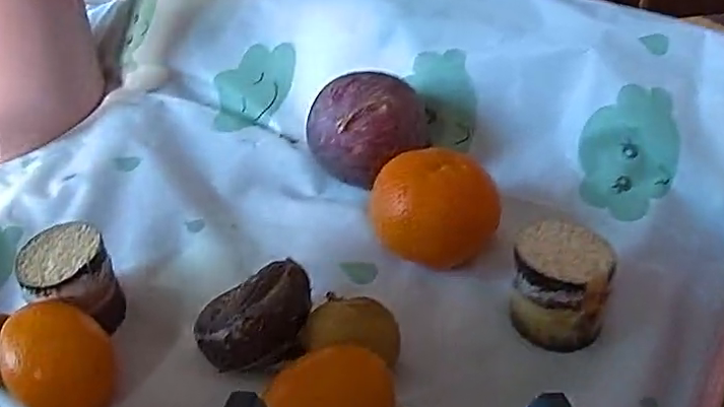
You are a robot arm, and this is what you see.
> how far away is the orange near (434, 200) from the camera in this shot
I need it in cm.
21.4 cm
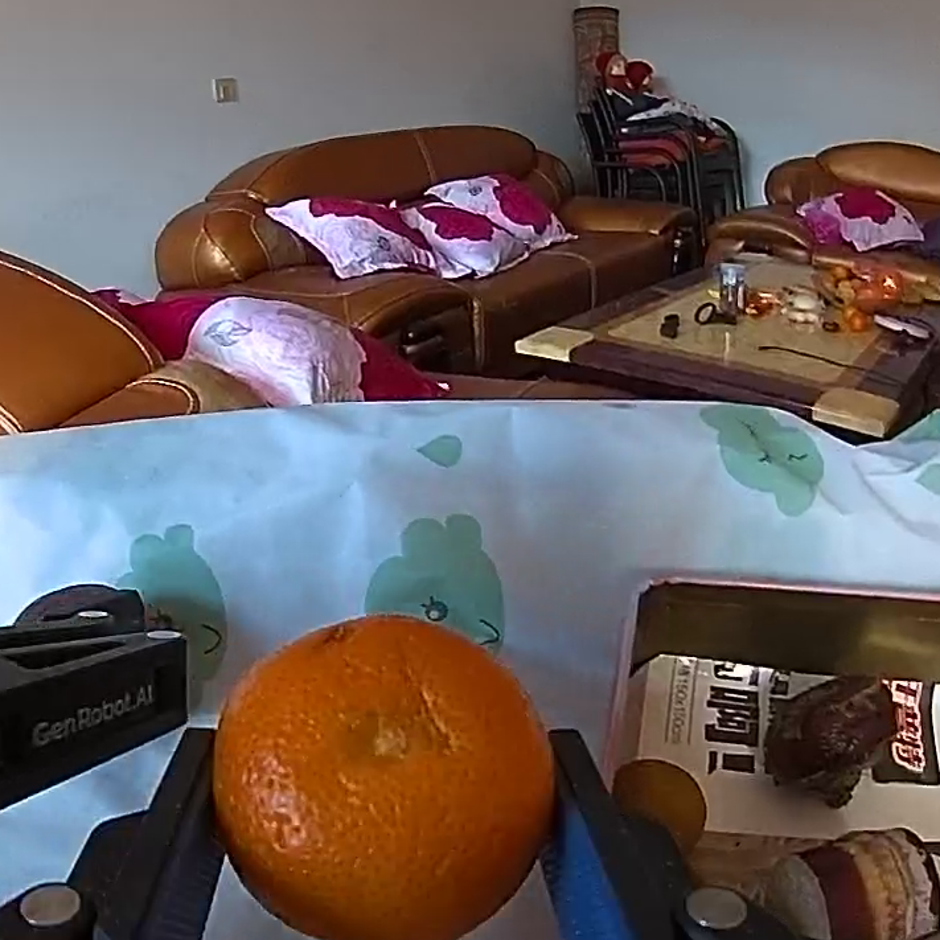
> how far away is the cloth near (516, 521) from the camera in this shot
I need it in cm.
25.4 cm
